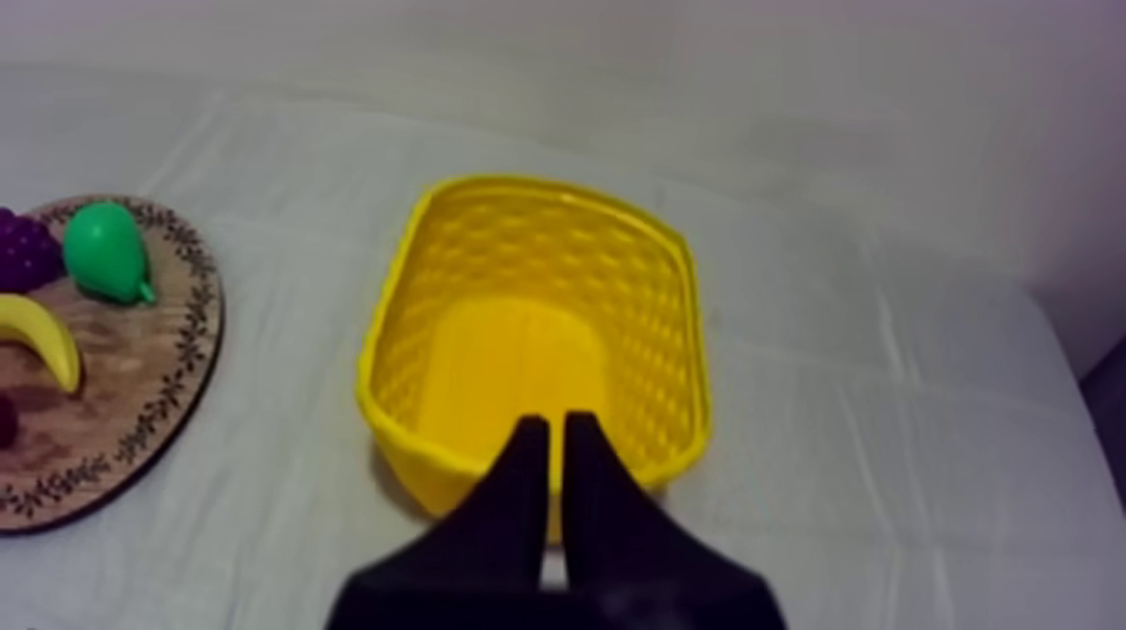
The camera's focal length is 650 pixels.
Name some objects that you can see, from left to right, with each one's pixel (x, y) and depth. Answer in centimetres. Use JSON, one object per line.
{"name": "yellow toy banana", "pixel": [24, 320], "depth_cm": 32.9}
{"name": "green toy pear", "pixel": [104, 250], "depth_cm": 36.9}
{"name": "round wooden board", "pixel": [146, 369], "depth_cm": 36.7}
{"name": "yellow plastic basket", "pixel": [505, 299], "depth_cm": 48.3}

